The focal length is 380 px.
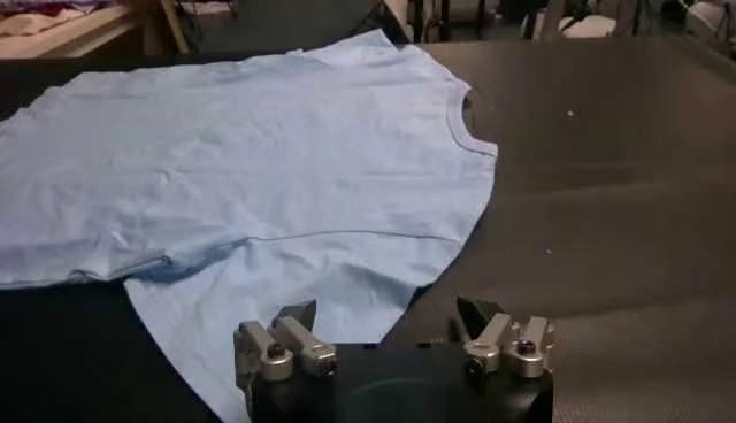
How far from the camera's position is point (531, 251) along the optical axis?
276 millimetres

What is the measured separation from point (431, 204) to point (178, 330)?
0.684 feet

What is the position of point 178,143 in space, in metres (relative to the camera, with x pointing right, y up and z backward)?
(-0.209, 0.082, -0.412)

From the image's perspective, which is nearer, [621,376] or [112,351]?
[621,376]

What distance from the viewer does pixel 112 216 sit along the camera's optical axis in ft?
1.04

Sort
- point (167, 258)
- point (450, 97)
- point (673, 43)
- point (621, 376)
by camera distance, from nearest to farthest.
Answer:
point (621, 376) → point (167, 258) → point (450, 97) → point (673, 43)

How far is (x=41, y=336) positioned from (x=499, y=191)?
35.3 centimetres

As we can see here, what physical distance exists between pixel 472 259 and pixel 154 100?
46.5 cm

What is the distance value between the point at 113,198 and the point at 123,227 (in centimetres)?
5.1

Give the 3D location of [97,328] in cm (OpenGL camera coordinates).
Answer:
(-18.1, -7.3, -24.9)

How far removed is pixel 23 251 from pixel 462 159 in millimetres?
375

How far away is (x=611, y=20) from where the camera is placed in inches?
96.20

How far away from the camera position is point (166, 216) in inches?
12.34

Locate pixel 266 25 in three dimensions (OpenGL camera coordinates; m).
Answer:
(-0.965, 1.786, -3.498)

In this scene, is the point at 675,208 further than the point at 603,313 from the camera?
Yes

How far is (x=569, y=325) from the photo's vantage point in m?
0.23

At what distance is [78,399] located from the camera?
0.21 metres

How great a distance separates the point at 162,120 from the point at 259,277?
30.0 centimetres

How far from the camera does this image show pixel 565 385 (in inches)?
8.06

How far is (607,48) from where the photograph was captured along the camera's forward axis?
551 mm

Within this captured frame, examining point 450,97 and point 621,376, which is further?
point 450,97

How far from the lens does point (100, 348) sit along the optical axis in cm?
23.7

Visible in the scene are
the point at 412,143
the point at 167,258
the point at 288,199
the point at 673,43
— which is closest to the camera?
the point at 167,258
